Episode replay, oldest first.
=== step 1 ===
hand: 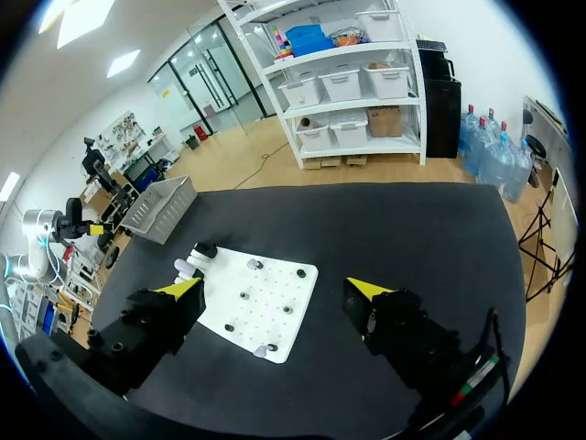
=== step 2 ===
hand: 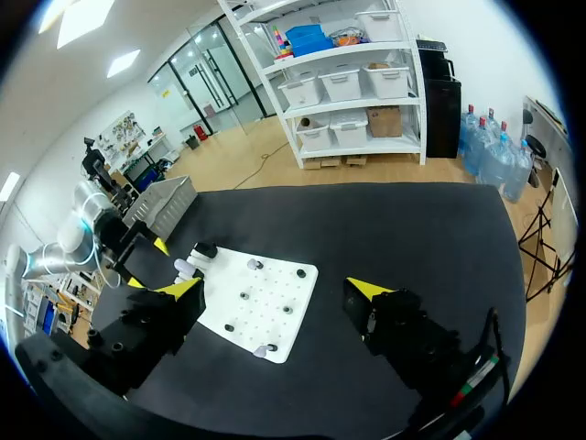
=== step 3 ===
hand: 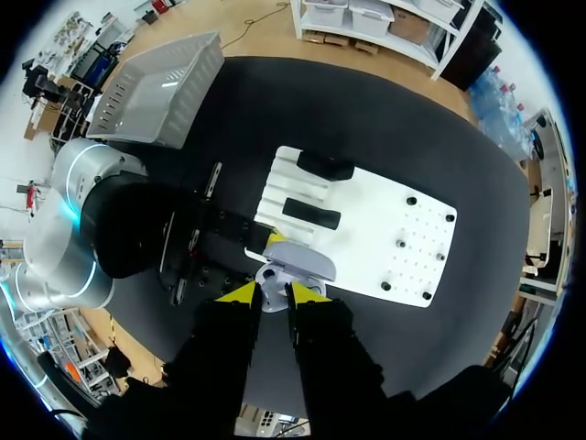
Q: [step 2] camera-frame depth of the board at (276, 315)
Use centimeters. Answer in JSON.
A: {"estimate_cm": 25.6}
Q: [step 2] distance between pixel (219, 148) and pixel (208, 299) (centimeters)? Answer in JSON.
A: {"estimate_cm": 333.8}
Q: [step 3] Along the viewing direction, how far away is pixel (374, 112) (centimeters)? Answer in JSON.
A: {"estimate_cm": 24.4}
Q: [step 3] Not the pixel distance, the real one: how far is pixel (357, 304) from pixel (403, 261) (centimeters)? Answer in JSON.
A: {"estimate_cm": 8.7}
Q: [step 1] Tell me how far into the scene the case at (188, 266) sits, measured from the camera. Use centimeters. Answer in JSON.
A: {"estimate_cm": 32.6}
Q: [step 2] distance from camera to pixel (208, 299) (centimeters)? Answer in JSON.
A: {"estimate_cm": 31.6}
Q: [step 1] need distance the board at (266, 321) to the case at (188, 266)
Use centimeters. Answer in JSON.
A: {"estimate_cm": 17.9}
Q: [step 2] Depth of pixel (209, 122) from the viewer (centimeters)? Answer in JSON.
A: {"estimate_cm": 400.7}
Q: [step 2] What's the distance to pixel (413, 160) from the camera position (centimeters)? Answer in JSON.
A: {"estimate_cm": 135.2}
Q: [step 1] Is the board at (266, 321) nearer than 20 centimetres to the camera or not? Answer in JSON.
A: {"estimate": false}
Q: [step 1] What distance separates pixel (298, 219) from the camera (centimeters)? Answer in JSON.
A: {"estimate_cm": 37.8}
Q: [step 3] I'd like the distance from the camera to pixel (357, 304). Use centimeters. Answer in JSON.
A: {"estimate_cm": 23.4}
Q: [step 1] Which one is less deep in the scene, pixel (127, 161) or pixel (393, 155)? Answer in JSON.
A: {"estimate": "pixel (393, 155)"}
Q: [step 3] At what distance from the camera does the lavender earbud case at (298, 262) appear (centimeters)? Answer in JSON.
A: {"estimate_cm": 11.4}
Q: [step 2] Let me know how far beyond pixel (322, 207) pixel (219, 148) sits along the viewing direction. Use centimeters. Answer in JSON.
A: {"estimate_cm": 284.9}
